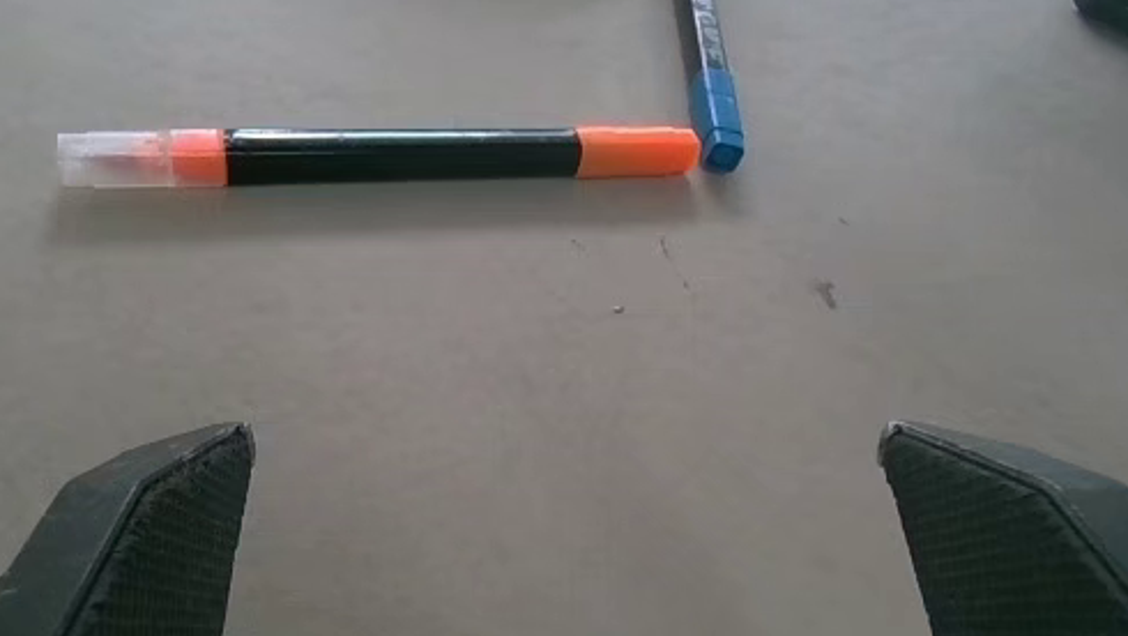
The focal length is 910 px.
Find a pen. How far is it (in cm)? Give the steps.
Pixel: (162, 157)
Edges: (58, 158), (696, 155)
Apparent size = √((696 - 58)² + (158 - 155)²) = 638 px
Actual size ≈ 13.7 cm
Depth = focal length × actual size / apparent size = 910 × 13.7 / 638 = 19.5 cm
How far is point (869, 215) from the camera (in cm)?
21.7
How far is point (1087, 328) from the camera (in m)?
0.207
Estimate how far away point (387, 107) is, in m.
0.206
